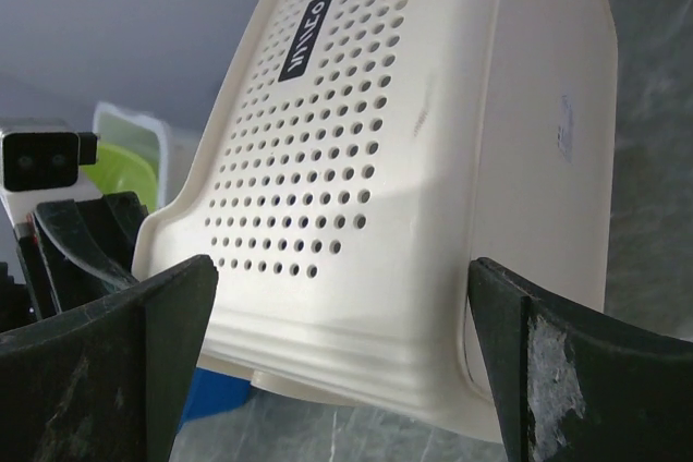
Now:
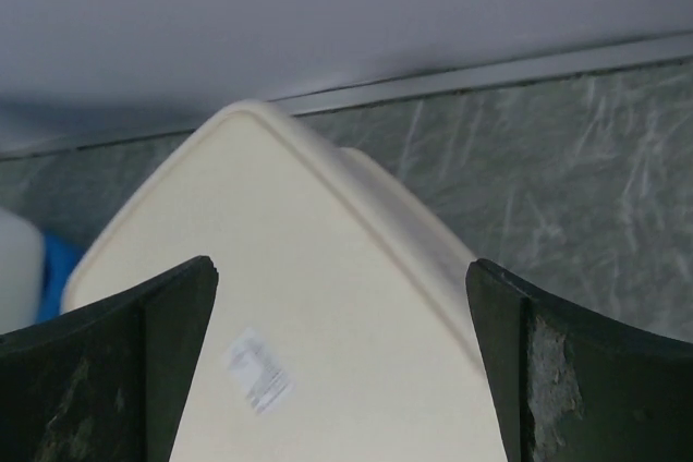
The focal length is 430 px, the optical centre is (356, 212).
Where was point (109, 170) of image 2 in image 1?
hidden
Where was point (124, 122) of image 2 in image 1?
hidden
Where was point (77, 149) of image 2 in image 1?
hidden
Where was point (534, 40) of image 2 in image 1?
out of view
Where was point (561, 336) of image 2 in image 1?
on the gripper
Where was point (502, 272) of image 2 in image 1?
on the gripper
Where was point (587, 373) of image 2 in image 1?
on the gripper
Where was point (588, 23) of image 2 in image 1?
out of view
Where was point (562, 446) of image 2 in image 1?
on the gripper
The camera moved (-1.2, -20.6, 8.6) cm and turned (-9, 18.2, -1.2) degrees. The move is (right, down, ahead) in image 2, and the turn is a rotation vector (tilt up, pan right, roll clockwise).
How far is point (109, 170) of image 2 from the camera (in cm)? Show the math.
Same point in image 1: hidden, so can't triangulate
Depth ≈ 60.8 cm
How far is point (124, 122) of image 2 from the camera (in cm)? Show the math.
Same point in image 1: hidden, so can't triangulate
Depth ≈ 59.6 cm
